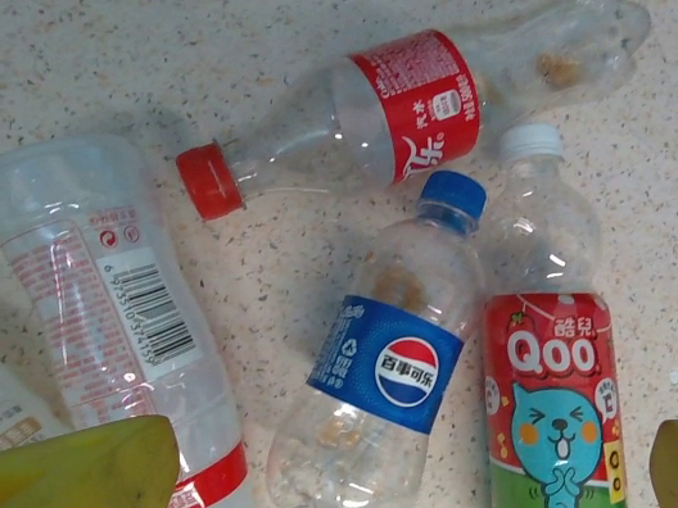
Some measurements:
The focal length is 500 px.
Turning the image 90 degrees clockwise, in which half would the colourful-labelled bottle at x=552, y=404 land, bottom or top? Bottom
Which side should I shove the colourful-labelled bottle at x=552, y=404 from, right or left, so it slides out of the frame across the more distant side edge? Right
